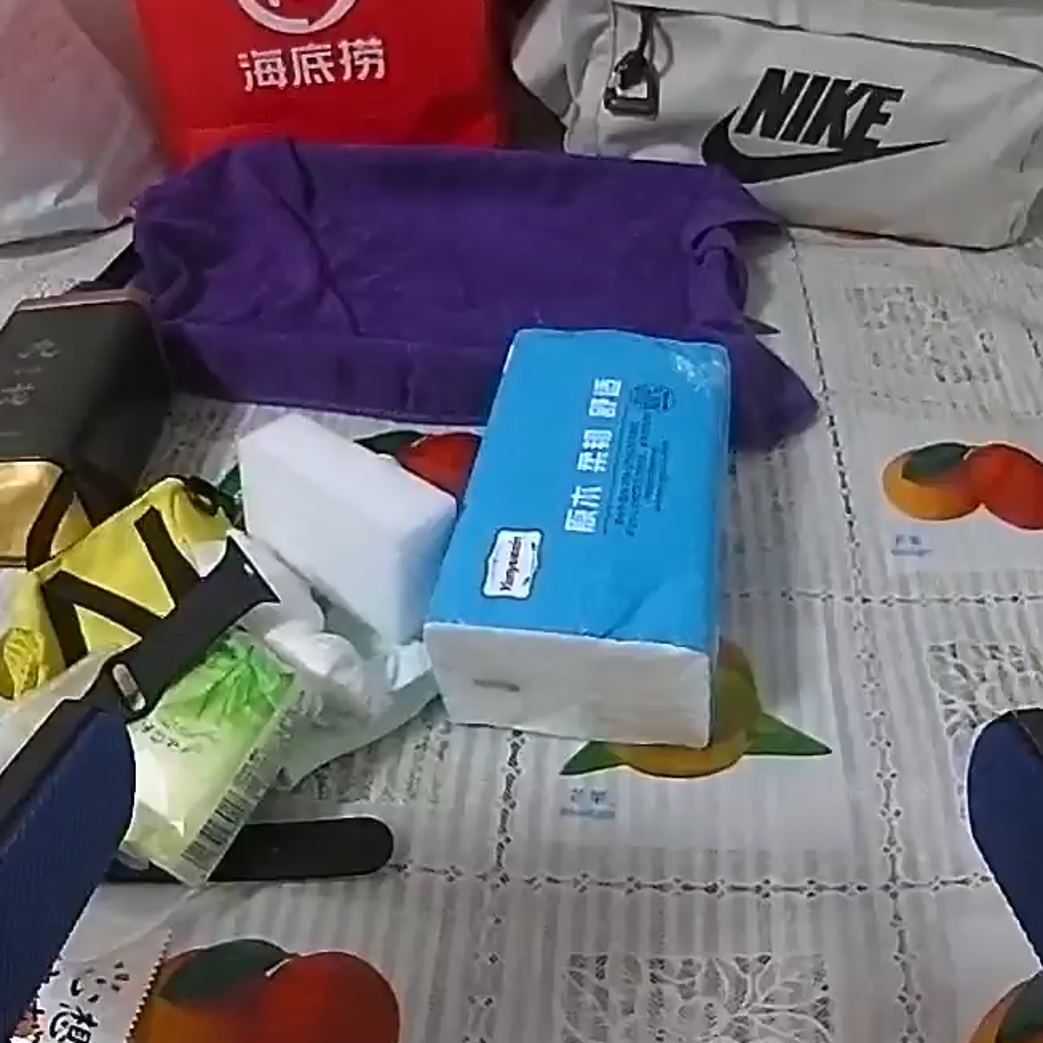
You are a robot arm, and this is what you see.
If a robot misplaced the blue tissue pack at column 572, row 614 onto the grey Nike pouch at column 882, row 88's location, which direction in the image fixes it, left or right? left
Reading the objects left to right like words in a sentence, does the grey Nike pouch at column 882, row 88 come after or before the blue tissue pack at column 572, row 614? after
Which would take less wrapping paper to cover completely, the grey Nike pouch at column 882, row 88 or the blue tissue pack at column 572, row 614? the blue tissue pack
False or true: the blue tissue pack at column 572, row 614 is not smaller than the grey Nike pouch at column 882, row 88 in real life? false
